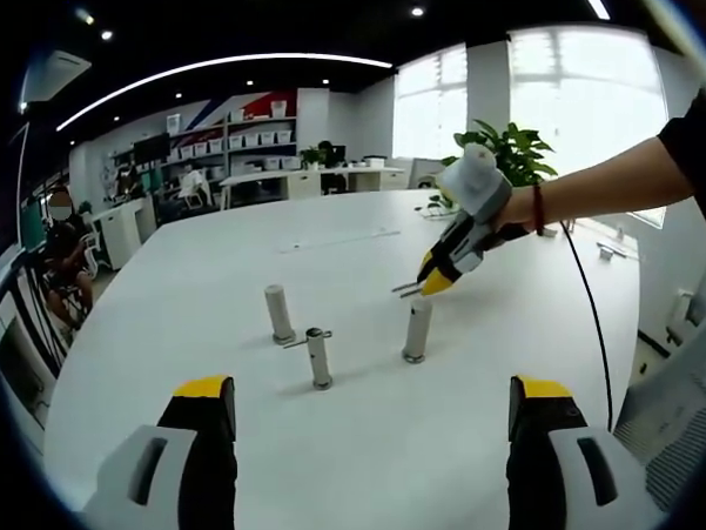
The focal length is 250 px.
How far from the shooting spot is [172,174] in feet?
12.452

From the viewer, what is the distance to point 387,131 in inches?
163.91

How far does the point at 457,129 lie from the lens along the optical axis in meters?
2.718

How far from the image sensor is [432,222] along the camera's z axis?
70.3cm

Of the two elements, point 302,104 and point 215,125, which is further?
point 302,104

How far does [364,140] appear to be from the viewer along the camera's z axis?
16.271 ft

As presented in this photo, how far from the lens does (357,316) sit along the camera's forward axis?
302 millimetres

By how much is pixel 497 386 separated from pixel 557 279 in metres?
0.345

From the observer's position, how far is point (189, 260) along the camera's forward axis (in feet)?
1.541

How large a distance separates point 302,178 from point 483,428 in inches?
116.66

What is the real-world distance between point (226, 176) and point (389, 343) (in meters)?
5.100

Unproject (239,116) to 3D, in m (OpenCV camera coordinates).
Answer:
(-2.347, -3.002, 4.027)

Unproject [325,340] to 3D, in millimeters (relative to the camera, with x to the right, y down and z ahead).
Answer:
(-30, 82, 263)

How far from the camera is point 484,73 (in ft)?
6.334

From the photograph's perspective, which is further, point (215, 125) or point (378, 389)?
point (215, 125)

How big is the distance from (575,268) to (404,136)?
4.001m

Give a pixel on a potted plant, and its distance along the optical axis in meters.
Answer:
(504, 148), 0.654 meters

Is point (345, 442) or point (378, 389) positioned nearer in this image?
point (345, 442)
